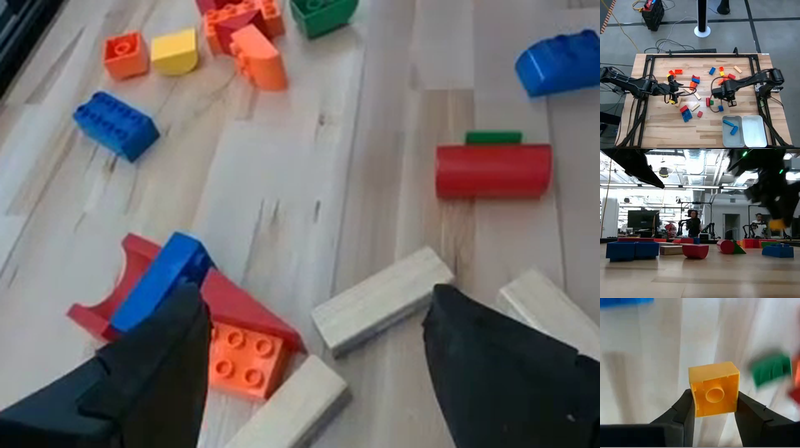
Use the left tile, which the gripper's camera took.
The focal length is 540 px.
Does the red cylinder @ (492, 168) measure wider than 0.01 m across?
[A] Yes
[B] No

[A] Yes

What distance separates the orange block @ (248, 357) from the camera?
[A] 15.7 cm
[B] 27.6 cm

[B] 27.6 cm

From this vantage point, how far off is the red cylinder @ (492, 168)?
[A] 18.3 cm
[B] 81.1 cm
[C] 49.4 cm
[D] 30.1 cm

[D] 30.1 cm

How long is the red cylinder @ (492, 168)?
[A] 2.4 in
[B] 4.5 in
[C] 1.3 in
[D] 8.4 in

[A] 2.4 in

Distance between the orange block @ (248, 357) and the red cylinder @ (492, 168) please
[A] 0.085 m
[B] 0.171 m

[B] 0.171 m

